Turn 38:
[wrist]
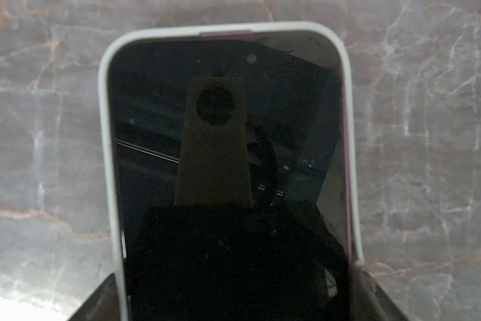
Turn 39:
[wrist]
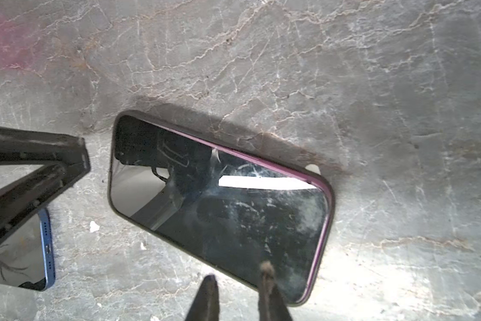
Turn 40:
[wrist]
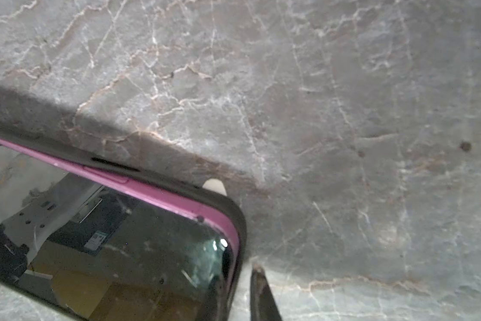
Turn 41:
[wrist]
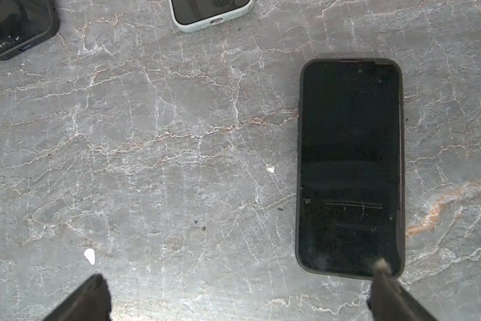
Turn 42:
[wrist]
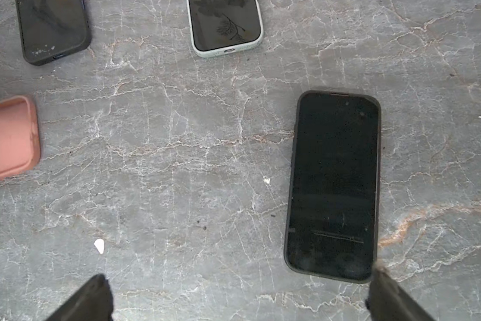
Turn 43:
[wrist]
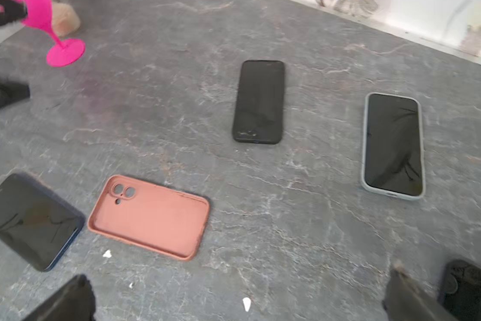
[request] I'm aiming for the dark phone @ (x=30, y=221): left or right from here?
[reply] left
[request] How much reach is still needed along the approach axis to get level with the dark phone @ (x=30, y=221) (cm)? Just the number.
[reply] 23.3
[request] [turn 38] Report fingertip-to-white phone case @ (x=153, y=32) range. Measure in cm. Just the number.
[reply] 8.1
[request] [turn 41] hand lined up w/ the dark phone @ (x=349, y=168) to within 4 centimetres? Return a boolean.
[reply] False
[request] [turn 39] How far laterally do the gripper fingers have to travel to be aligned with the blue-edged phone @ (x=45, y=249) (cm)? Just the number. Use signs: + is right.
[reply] -16.1
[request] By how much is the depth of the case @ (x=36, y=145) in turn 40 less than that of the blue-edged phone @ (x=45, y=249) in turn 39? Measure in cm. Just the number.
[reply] 14.0
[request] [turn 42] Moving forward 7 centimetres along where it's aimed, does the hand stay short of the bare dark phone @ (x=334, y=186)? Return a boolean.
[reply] True
